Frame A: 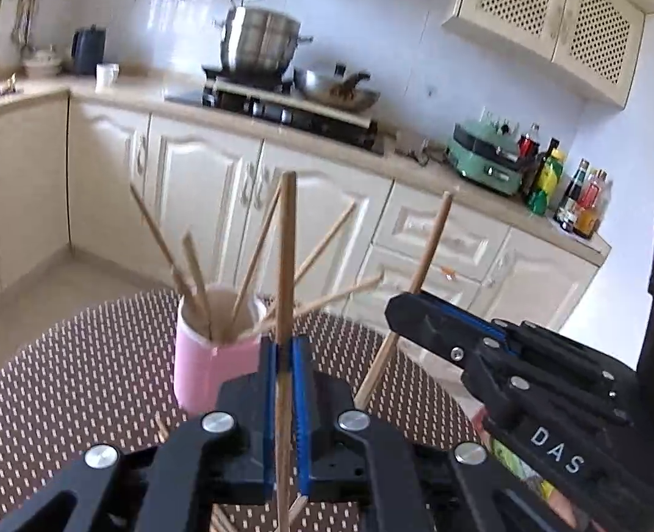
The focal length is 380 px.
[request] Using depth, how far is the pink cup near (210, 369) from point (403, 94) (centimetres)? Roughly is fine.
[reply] The distance is about 148 cm.
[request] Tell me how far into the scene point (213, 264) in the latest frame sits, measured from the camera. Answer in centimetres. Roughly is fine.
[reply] About 133 cm from the camera.
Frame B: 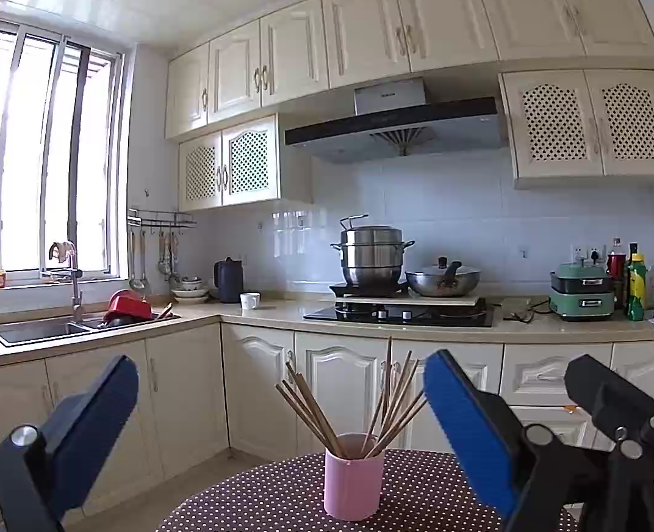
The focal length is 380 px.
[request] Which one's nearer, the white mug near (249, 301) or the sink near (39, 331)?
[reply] The sink is closest.
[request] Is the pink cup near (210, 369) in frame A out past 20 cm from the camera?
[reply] yes
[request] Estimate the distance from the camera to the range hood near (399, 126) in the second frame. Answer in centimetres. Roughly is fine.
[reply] It's roughly 135 cm from the lens.
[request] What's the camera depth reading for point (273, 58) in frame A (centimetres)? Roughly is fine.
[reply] About 118 cm.
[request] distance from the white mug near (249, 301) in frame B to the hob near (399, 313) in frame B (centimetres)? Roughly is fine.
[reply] It's about 75 cm.
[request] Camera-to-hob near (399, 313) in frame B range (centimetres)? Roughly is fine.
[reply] That's 145 cm.
